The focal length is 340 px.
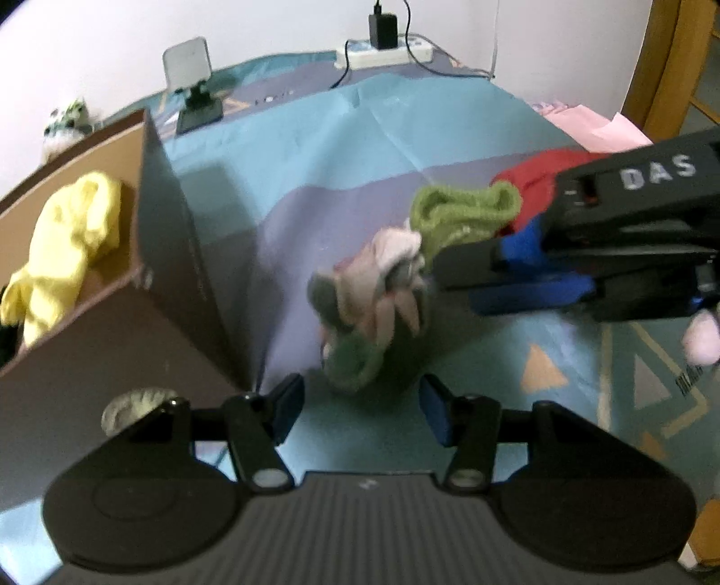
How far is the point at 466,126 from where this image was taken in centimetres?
34.3

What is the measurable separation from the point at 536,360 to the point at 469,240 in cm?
8.3

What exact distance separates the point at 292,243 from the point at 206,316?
0.295ft

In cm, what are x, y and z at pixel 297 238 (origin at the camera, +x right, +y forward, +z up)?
(-5.4, 23.3, 4.3)

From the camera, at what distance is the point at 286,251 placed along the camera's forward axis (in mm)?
226

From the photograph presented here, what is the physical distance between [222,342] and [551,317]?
0.674ft

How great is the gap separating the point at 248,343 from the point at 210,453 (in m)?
0.070

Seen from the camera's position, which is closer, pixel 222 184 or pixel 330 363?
pixel 330 363

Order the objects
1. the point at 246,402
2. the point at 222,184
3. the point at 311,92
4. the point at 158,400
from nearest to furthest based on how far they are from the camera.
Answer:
1. the point at 246,402
2. the point at 158,400
3. the point at 222,184
4. the point at 311,92

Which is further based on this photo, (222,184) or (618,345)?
(222,184)

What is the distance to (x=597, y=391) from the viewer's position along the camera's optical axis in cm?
16.8

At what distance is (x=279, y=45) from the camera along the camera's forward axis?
1.486ft

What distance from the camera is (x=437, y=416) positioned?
0.369 ft

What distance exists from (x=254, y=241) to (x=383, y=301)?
14.2 centimetres

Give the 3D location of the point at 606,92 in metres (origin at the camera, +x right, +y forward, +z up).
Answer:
(0.836, 0.801, 0.735)

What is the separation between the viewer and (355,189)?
271 millimetres

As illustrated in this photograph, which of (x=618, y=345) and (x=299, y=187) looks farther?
(x=299, y=187)

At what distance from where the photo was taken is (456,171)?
11.43 inches

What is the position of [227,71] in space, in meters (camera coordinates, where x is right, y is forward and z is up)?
(-0.256, 0.450, 0.401)

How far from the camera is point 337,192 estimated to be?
0.268m

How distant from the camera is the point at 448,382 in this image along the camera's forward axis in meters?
0.177

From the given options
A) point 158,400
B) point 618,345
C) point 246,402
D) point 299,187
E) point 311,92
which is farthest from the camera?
point 311,92

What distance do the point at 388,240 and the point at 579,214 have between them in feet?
0.314
